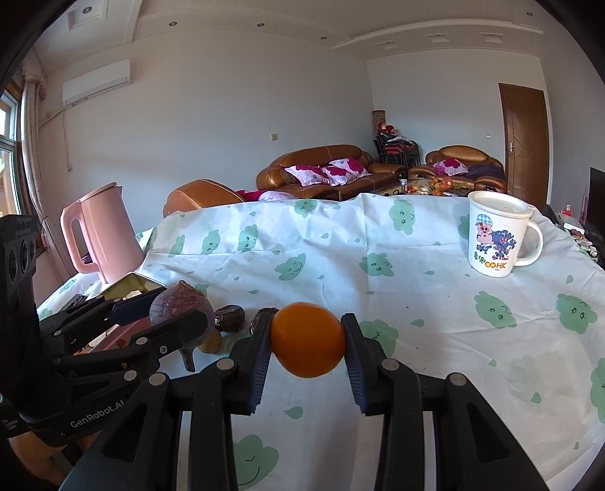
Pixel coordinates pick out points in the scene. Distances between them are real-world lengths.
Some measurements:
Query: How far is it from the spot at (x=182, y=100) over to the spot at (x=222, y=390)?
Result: 9.3 feet
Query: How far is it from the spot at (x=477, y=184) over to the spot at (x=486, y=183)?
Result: 0.6 feet
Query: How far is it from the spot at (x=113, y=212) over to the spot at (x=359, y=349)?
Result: 1.8 feet
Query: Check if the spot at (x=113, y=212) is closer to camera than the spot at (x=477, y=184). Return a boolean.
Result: true
